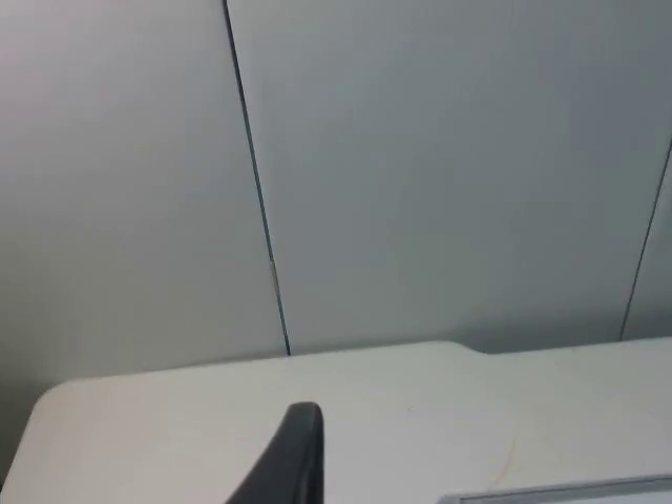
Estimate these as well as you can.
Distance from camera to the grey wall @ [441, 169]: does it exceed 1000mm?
No
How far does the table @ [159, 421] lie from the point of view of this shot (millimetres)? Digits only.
714
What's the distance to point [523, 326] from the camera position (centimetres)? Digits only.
78.1
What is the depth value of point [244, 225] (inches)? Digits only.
26.2
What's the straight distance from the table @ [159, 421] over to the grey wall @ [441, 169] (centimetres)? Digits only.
40.9
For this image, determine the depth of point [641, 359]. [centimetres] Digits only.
72.9
